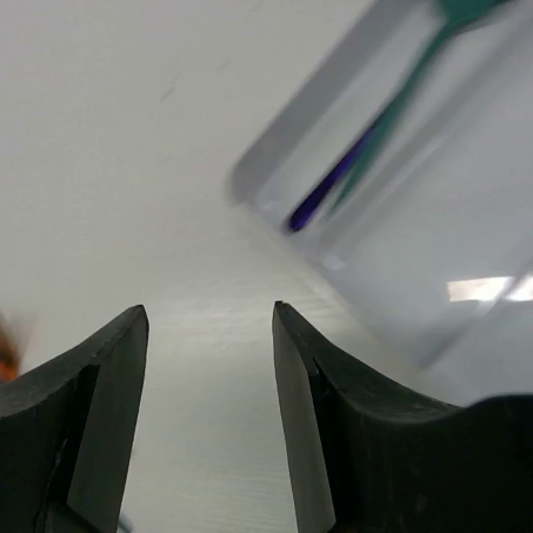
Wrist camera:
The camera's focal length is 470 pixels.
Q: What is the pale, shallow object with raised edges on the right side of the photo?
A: A plastic tray
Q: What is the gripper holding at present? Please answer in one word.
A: Nothing
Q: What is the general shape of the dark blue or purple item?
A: Long and thin
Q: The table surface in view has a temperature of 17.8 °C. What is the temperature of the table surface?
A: The temperature of the table surface is 17.8 °C.
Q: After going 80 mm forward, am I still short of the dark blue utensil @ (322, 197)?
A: Yes
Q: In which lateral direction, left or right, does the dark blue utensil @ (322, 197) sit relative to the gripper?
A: Right
